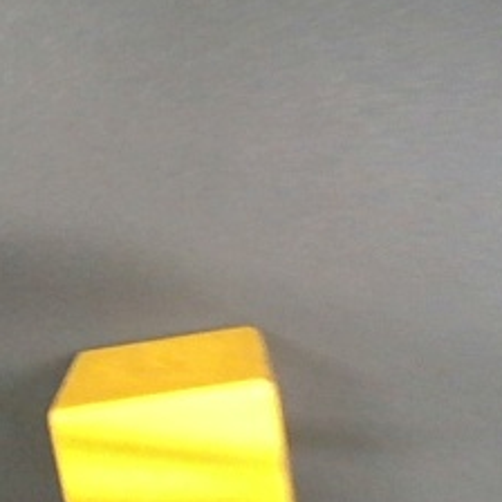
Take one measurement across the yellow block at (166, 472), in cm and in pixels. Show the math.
Physical size ~ 4.8 cm
Opposite edges: (63, 488), (285, 454)
Size in the image = sqrt((285 - 63)**2 + (488 - 454)**2) = 225 px
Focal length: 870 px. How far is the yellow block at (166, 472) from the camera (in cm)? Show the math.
Distance = focal length * physical size / size in the image = 870 * 4.8 / 225 = 18.6 cm
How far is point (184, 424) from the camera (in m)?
0.18
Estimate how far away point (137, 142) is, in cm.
22.2
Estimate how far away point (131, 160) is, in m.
0.22
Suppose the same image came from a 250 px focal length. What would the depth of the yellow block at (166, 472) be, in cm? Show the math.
Distance = focal length * physical size / size in the image = 250 * 4.8 / 225 = 5.3 cm
